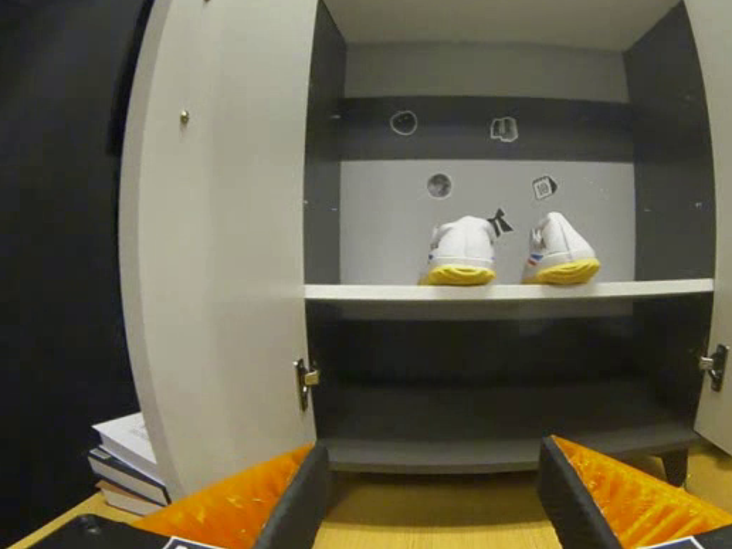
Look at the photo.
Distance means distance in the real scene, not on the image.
Straight-line distance, point (568, 60) to point (270, 373): 0.69 m.
Looking at point (558, 121) and point (725, 98), what sits nearer the lens is point (725, 98).
Point (494, 291) lies at a distance from point (558, 121) of about 0.42 m.
